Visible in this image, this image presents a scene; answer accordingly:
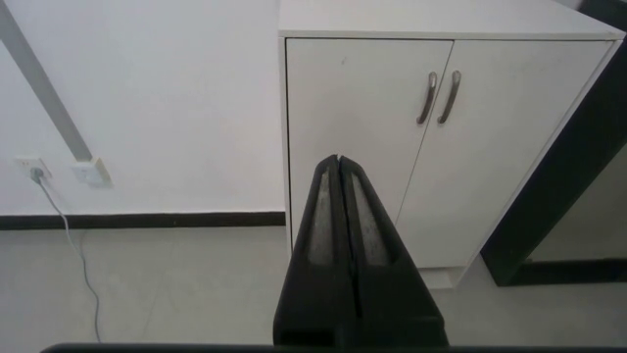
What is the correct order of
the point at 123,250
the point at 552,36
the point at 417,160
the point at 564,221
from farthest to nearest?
the point at 123,250 → the point at 564,221 → the point at 417,160 → the point at 552,36

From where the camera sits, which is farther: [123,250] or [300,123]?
[123,250]

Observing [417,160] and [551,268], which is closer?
[417,160]

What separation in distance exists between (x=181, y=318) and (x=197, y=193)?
0.420m

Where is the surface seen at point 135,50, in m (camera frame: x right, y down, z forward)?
(-0.446, -0.327, 0.808)

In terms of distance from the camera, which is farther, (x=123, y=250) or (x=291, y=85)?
(x=123, y=250)

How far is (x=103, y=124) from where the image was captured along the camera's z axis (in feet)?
3.115

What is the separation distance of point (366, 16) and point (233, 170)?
71.3 centimetres

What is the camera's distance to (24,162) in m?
1.036

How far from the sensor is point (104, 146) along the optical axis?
1.007 meters

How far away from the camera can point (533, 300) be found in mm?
1138

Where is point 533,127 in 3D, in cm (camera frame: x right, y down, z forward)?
(45.4, -10.8, 65.8)

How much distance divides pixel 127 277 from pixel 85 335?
207mm

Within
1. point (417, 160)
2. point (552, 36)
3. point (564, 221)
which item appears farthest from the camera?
point (564, 221)

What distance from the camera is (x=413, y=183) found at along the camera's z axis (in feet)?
2.461

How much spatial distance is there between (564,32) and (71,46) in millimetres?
1049

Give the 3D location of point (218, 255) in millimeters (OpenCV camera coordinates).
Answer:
(-350, 280, 1204)

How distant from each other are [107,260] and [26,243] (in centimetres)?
33.2

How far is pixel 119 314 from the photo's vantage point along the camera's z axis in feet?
3.422

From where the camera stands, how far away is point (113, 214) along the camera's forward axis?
1223 millimetres

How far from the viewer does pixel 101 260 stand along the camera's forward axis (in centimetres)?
117.4

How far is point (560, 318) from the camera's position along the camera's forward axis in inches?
43.43

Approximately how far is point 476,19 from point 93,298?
1331 mm
